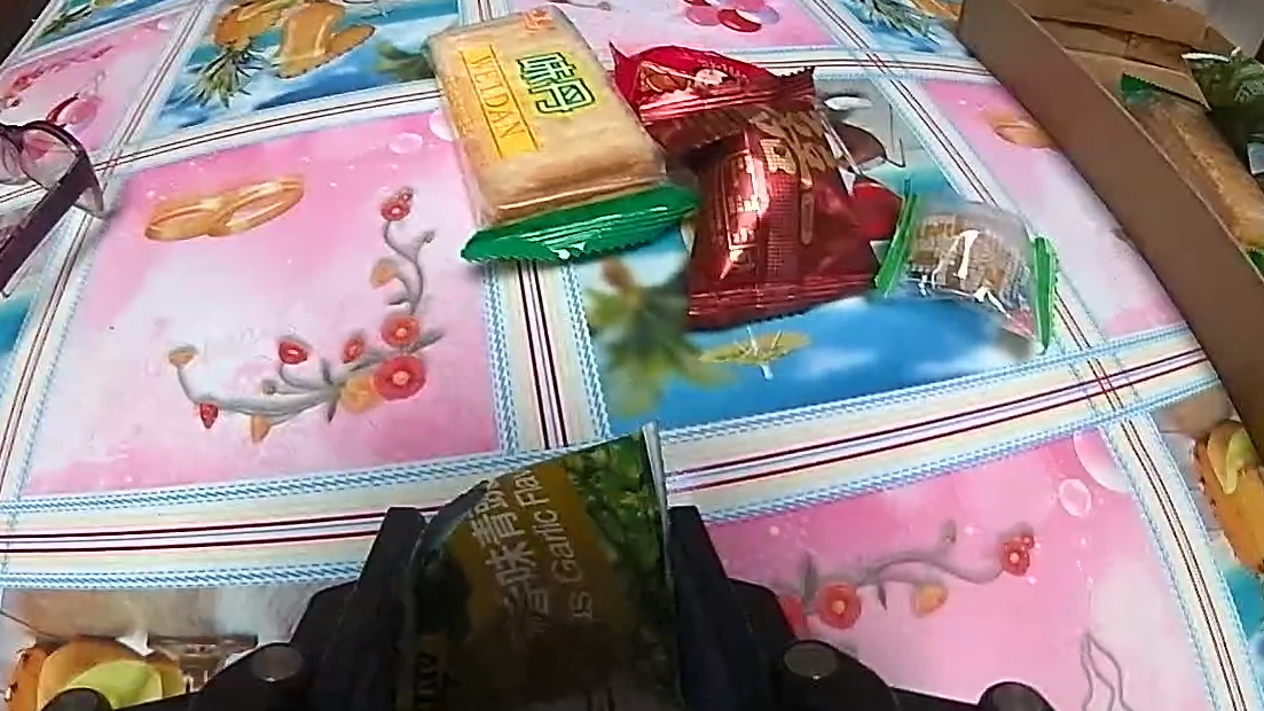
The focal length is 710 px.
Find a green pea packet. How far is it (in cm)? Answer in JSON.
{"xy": [542, 591], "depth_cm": 10.6}
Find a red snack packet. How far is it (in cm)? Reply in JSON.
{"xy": [777, 244], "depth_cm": 15.6}
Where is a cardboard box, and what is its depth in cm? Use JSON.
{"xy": [1128, 177], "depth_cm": 17.0}
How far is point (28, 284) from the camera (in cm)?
18.7
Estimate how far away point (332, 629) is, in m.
0.087
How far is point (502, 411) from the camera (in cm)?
15.1
